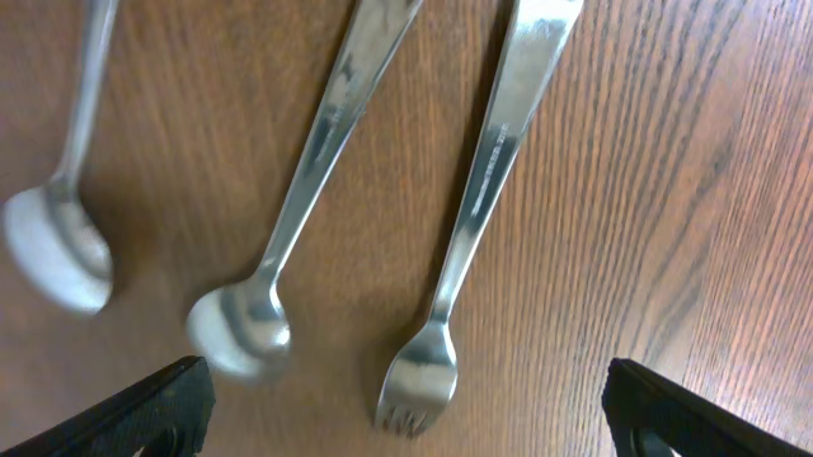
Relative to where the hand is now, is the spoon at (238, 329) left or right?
The lateral correction needed for the spoon at (238, 329) is to the left.
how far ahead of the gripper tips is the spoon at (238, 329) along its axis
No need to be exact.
The along-axis distance from the fingertips to the spoon at (238, 329) works out to 6 centimetres.
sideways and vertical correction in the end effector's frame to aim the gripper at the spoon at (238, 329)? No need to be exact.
The in-plane displacement from the gripper axis to the spoon at (238, 329) amounts to 7 centimetres left and 3 centimetres down.
